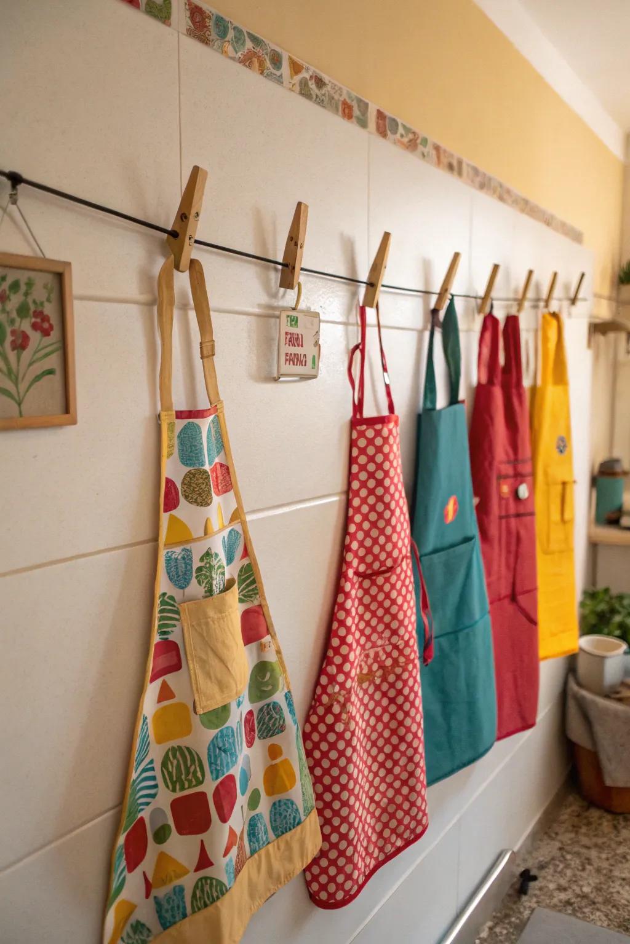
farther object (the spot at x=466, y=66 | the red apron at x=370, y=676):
The spot at x=466, y=66.
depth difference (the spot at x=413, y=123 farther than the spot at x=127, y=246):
44.5 cm.
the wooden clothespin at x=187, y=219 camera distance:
100.1 cm.
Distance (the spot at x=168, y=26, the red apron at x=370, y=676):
82.4 cm.
